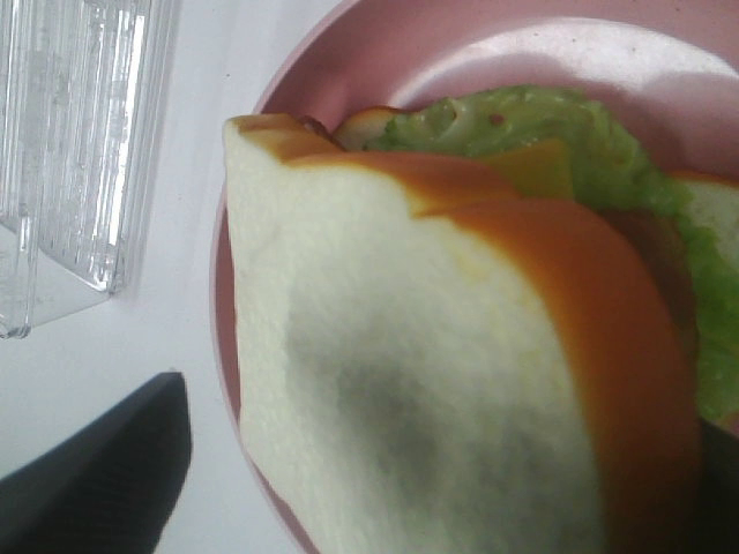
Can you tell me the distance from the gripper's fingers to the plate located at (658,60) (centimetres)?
10.8 cm
